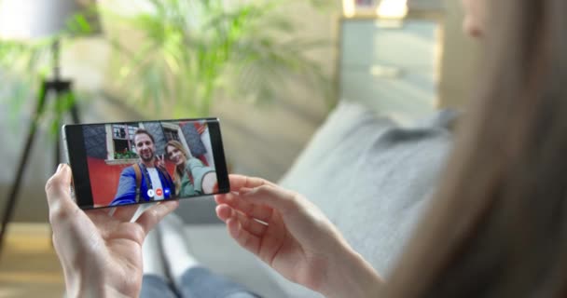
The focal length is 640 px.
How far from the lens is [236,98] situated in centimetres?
313

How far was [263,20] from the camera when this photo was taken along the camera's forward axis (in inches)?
120

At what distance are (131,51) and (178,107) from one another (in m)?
0.48

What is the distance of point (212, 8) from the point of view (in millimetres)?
2643

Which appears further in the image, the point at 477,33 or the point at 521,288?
the point at 477,33

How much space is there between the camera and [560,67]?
30 centimetres

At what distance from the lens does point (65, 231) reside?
676mm

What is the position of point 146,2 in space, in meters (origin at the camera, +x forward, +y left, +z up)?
(3.03, 0.64, 0.69)

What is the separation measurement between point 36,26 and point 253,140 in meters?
1.25

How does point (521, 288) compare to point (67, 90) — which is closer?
point (521, 288)

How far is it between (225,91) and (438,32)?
104 centimetres

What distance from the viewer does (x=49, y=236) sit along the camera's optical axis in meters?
3.05

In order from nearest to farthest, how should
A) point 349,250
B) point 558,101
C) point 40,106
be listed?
1. point 558,101
2. point 349,250
3. point 40,106

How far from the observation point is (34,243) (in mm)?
3020

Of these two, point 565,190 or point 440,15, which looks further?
point 440,15

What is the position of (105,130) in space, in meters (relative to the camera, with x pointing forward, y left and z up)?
(0.83, 0.23, 0.02)

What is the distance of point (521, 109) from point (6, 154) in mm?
3161

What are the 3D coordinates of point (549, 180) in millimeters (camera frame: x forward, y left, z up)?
(309, -128, -15)

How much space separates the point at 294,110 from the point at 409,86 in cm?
61

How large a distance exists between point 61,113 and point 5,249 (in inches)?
32.4

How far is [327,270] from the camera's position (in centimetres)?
82

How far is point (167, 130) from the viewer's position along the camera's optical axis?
868mm

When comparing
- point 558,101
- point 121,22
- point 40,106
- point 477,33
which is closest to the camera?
point 558,101
